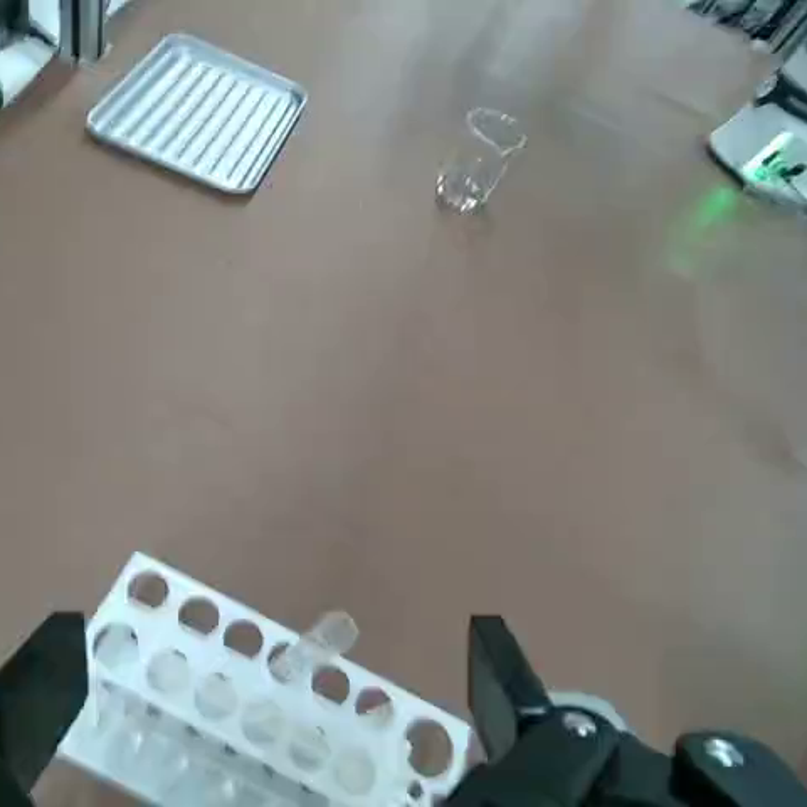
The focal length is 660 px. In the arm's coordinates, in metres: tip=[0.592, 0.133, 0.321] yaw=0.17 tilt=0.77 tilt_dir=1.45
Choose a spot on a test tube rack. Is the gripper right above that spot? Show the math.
Test tube rack: at (264, 708)
Where the gripper would land: (180, 765)
Offset right in the image ≈ 0.037 m
Offset up in the image ≈ 0.022 m
Image right, in the arm's axes = (cos(yaw), sin(yaw)) = (cos(0.17), sin(0.17)) = (0.986, 0.169)
Image up, in the arm's axes = (-sin(yaw), cos(yaw)) = (-0.169, 0.986)
Move = offset right · image right + offset up · image up = 0.037 · (0.986, 0.169) + 0.022 · (-0.169, 0.986) = (0.033, 0.028) m
New position = tip + move = (0.592, 0.133) + (0.033, 0.028) = (0.625, 0.161) m
Distance to move = √(0.033² + 0.028²) = 0.043 m
Lined up (within 0.02 m)? 0.043 ≥ 0.02, so no
